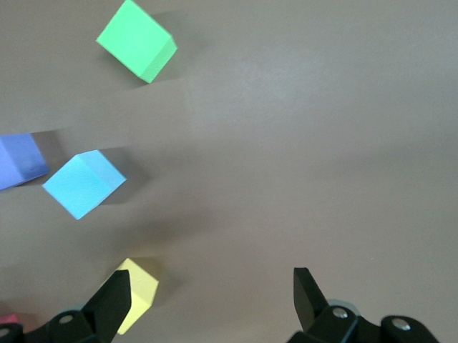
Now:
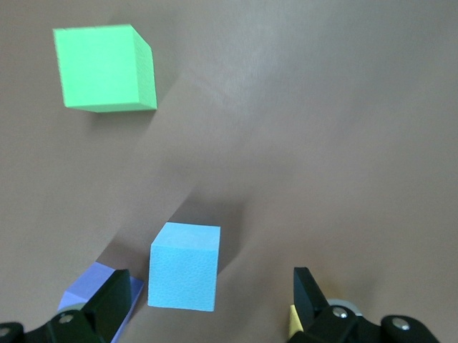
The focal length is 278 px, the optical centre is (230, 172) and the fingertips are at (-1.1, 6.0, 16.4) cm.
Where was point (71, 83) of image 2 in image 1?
[111, 31]
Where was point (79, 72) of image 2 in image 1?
[120, 30]
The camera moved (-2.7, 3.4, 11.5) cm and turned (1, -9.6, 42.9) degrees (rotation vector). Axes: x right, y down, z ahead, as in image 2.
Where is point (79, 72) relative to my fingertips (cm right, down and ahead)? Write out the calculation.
In image 1: (120, 30)
Lens distortion: small
With the camera's turn undone = (120, 30) rotated by (-1, 9.6, -42.9) degrees = (109, 134)
Parallax in y = 134 - 72 = 62 px
Pixels from centre = 134 - 172 = -38 px
Depth = (focal length * move down - pixels from centre * move ahead) / parallax = (278 * 3.4 - (-38) * 11.5) / 62 = (945.2 - (-437)) / 62 = 1382.2 / 62 = 22.3 cm
Right of the camera: about -12.3 cm
Down from the camera: about -8.2 cm
Offset = (right, down, depth) - fingertips = (-12.3, -8.2, 22.3) - (-1.1, 6.0, 16.4) = (-11.2, -14.2, 5.9) cm
Between the fingers? no
